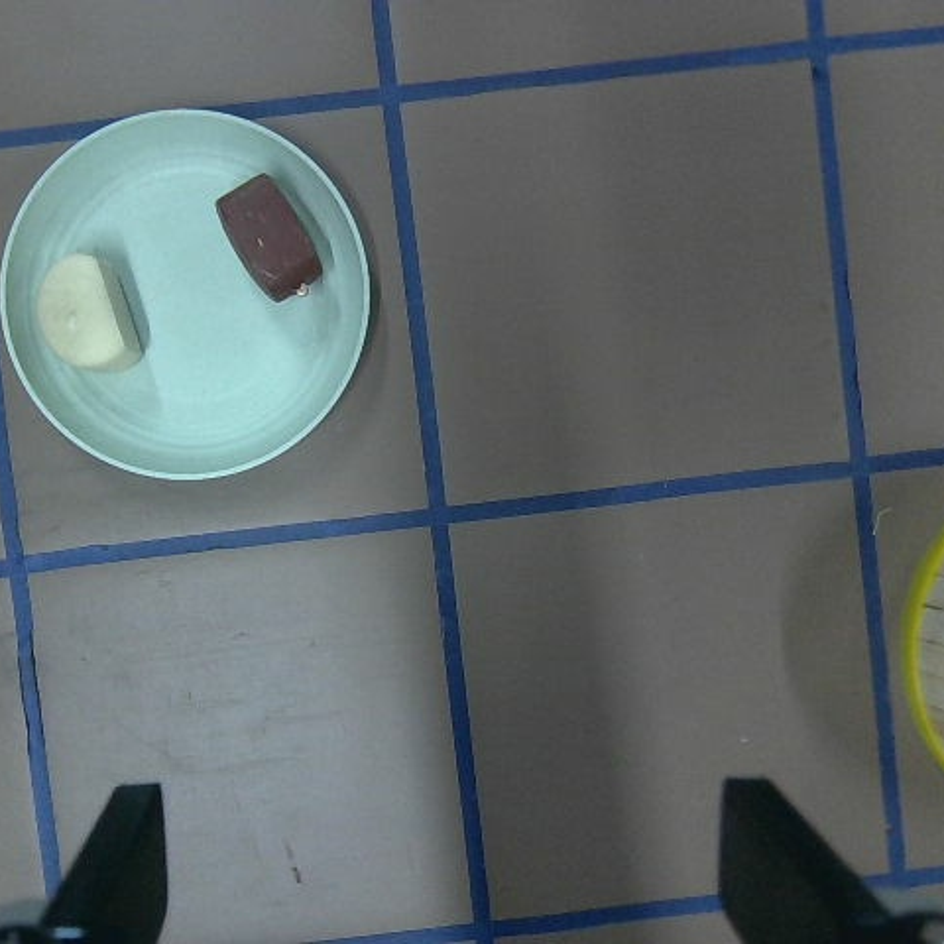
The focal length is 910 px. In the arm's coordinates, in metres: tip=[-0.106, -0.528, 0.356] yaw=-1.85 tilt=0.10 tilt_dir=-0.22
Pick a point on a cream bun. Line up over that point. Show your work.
Cream bun: at (91, 311)
Going straight down, the gripper lands at: (391, 572)
Offset right in the picture: about -0.158 m
Offset up in the picture: about 0.143 m
Picture right, in the arm's axes = (cos(yaw), sin(yaw)) = (cos(-1.85), sin(-1.85)) = (-0.276, -0.961)
Picture up, in the arm's axes = (-sin(yaw), cos(yaw)) = (0.961, -0.276)
Move = offset right * picture right + offset up * picture up = -0.158 * (-0.276, -0.961) + 0.143 * (0.961, -0.276) = (0.181, 0.112) m
Goal = tip + move = (-0.106, -0.528) + (0.181, 0.112) = (0.075, -0.416) m
Length of the move = sqrt(0.181^2 + 0.112^2) = 0.213 m
Lined up before the move (within 0.02 m)? 0.213 >= 0.02, so no
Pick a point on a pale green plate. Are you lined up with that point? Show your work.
Pale green plate: at (205, 413)
Going straight down, the gripper lands at: (391, 572)
Offset right in the picture: about -0.105 m
Offset up in the picture: about 0.091 m
Picture right, in the arm's axes = (cos(yaw), sin(yaw)) = (cos(-1.85), sin(-1.85)) = (-0.276, -0.961)
Picture up, in the arm's axes = (-sin(yaw), cos(yaw)) = (0.961, -0.276)
Move = offset right * picture right + offset up * picture up = -0.105 * (-0.276, -0.961) + 0.091 * (0.961, -0.276) = (0.116, 0.076) m
Goal = tip + move = (-0.106, -0.528) + (0.116, 0.076) = (0.010, -0.452) m
Length of the move = sqrt(0.116^2 + 0.076^2) = 0.139 m
Lined up (within 0.02 m)? 0.139 >= 0.02, so no
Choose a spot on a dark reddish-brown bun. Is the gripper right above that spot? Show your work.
Dark reddish-brown bun: at (270, 233)
Going straight down, the gripper lands at: (391, 572)
Offset right in the picture: about -0.063 m
Offset up in the picture: about 0.182 m
Picture right, in the arm's axes = (cos(yaw), sin(yaw)) = (cos(-1.85), sin(-1.85)) = (-0.276, -0.961)
Picture up, in the arm's axes = (-sin(yaw), cos(yaw)) = (0.961, -0.276)
Move = offset right * picture right + offset up * picture up = -0.063 * (-0.276, -0.961) + 0.182 * (0.961, -0.276) = (0.192, 0.010) m
Goal = tip + move = (-0.106, -0.528) + (0.192, 0.010) = (0.086, -0.518) m
Length of the move = sqrt(0.192^2 + 0.010^2) = 0.192 m
Lined up (within 0.02 m)? 0.192 >= 0.02, so no
